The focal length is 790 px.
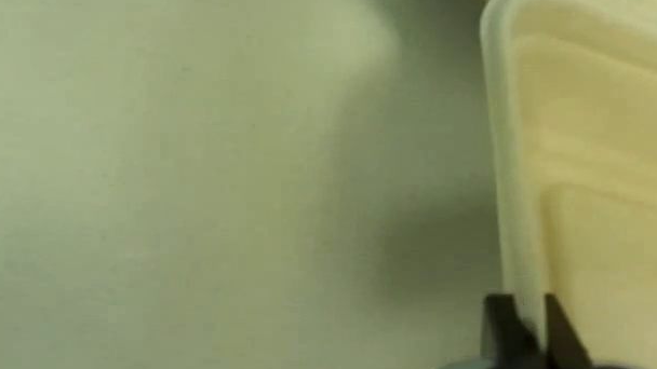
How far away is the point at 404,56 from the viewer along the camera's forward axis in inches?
10.56

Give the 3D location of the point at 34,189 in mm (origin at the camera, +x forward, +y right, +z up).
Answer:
(218, -78, -2)

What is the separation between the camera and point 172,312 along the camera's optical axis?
0.718ft

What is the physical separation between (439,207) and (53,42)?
0.12 metres

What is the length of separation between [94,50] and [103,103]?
0.02 m

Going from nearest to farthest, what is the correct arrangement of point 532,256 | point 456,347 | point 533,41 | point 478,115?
point 532,256
point 533,41
point 456,347
point 478,115

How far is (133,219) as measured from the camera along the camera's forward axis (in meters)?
0.22

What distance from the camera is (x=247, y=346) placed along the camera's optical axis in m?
0.22

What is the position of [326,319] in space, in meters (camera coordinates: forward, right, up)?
(0.232, 0.000, -0.040)

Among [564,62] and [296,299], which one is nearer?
[564,62]

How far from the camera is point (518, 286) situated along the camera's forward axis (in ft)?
0.50

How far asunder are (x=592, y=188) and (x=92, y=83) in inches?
5.53

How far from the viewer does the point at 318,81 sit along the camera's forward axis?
0.836 feet

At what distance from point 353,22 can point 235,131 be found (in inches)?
2.27

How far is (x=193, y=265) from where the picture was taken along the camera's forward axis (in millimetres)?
225

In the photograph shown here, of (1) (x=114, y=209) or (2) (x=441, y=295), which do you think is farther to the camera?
(2) (x=441, y=295)

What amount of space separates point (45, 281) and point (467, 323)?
0.12 m

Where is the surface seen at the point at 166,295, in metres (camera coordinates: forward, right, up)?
(0.220, -0.044, -0.031)

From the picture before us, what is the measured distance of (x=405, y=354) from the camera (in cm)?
23.6

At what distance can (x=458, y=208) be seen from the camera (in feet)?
0.84

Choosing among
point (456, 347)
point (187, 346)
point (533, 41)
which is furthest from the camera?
point (456, 347)

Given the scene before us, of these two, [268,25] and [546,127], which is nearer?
[546,127]
